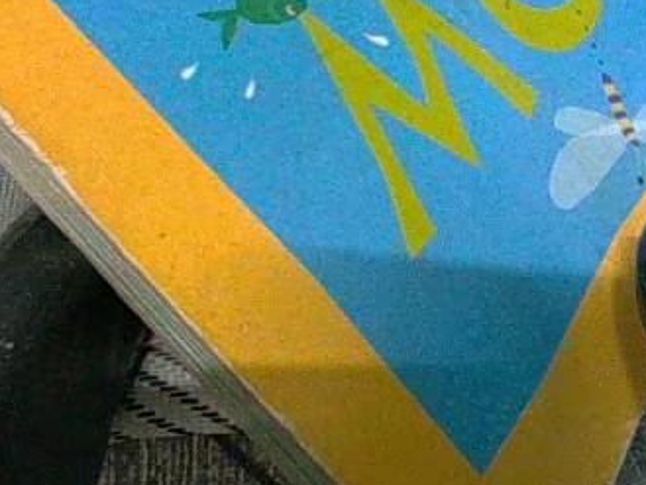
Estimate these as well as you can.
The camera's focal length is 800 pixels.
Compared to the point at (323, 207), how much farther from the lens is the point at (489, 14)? approximately 2.4 cm
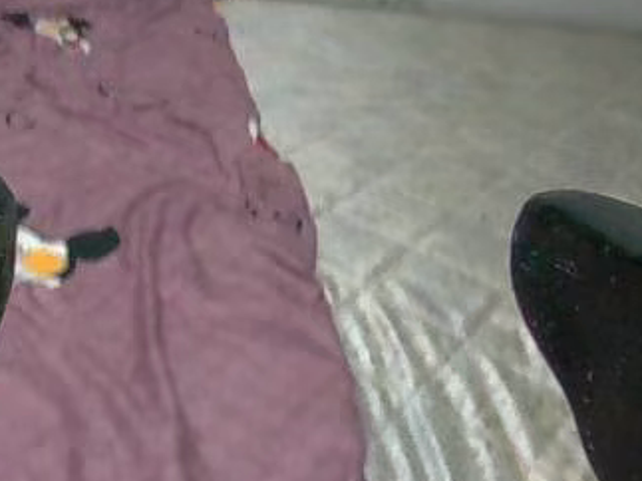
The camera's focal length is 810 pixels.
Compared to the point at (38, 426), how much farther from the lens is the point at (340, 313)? approximately 19.1 cm
